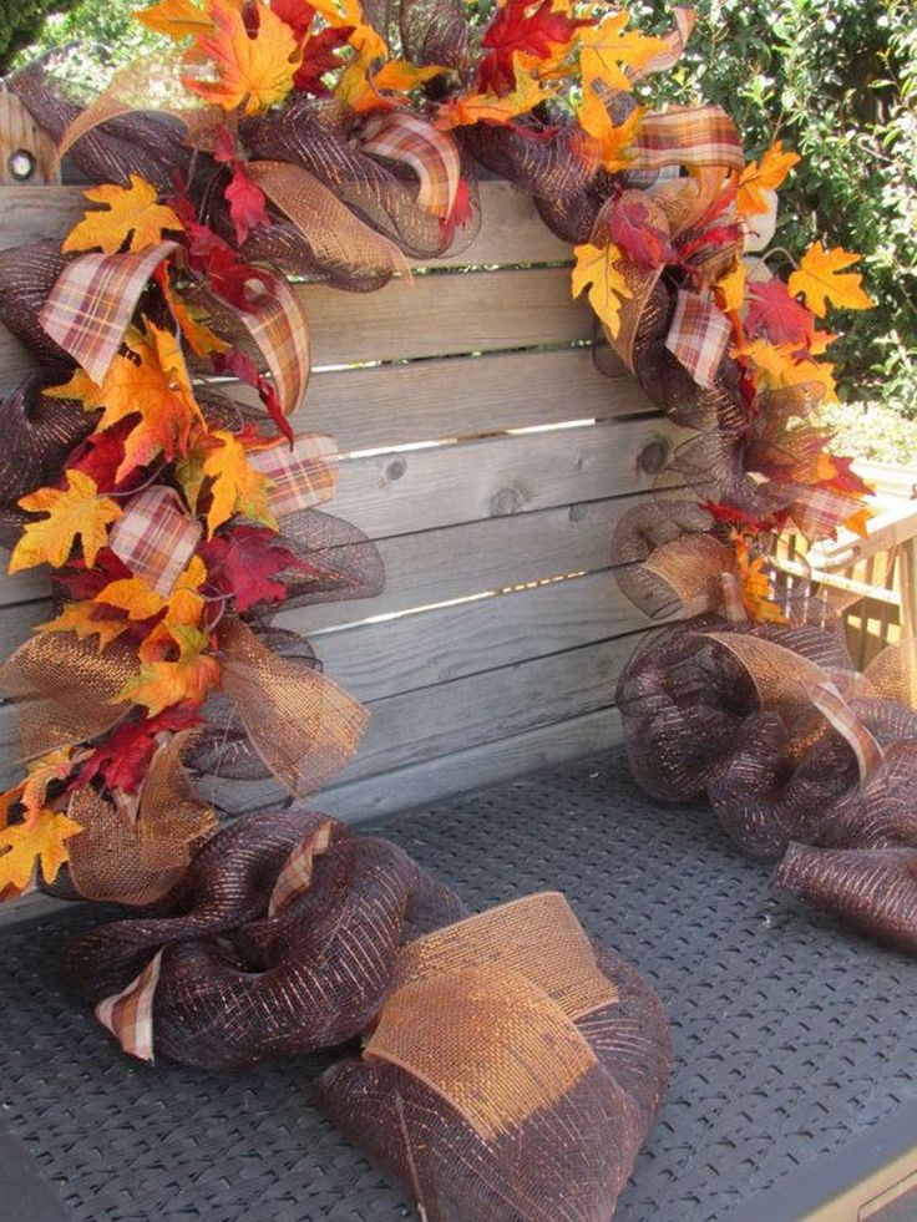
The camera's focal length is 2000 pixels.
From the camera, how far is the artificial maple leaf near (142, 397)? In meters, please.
Roughly 1.66 m.
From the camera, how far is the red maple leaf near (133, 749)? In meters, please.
Roughly 1.76 m.
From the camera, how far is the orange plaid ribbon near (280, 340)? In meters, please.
Roughly 1.73 m.
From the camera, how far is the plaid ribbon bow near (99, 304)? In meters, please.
Roughly 1.62 m.
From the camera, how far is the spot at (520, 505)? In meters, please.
Roughly 2.17 m.
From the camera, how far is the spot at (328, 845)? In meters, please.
Roughly 1.78 m.
